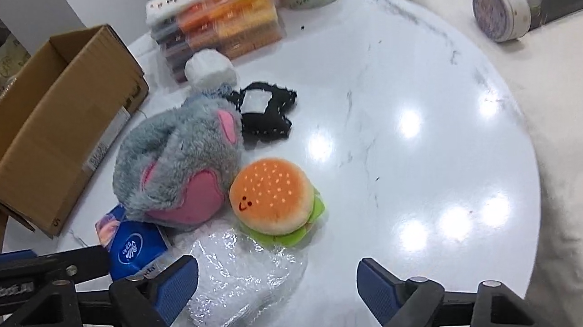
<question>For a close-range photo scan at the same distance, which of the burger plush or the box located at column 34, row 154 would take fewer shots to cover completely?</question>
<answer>the burger plush</answer>
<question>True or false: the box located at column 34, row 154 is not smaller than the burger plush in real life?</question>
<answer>true</answer>
